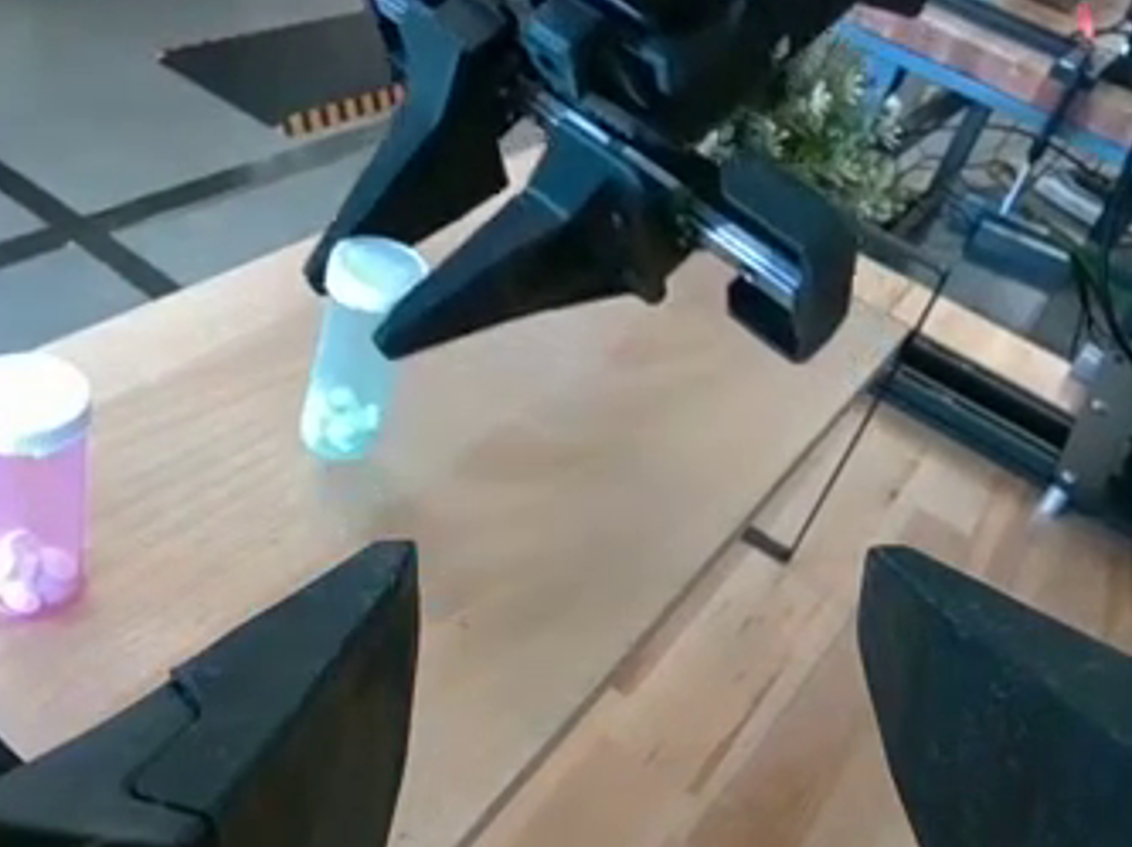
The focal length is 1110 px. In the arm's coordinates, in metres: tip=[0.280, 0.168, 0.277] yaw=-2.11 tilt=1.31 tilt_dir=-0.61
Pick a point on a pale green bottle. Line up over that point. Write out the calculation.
Pale green bottle: pixel (355, 355)
Spot straight below the gripper: below the picture
Gap right in the picture ≈ -0.045 m
Gap up in the picture ≈ 0.176 m
Picture right, in the arm's axes = (cos(yaw), sin(yaw)) = (cos(-2.11), sin(-2.11)) = (-0.513, -0.858)
Picture up, in the arm's axes = (-sin(yaw), cos(yaw)) = (0.858, -0.513)
Move = gap right · picture right + gap up · picture up = -0.045 · (-0.513, -0.858) + 0.176 · (0.858, -0.513) = (0.174, -0.052) m
Target = tip + move = (0.280, 0.168) + (0.174, -0.052) = (0.454, 0.116) m
Length of the move = √(0.174² + (-0.052)²) = 0.182 m
Already lined up (within 0.02 m)? 0.182 ≥ 0.02, so no
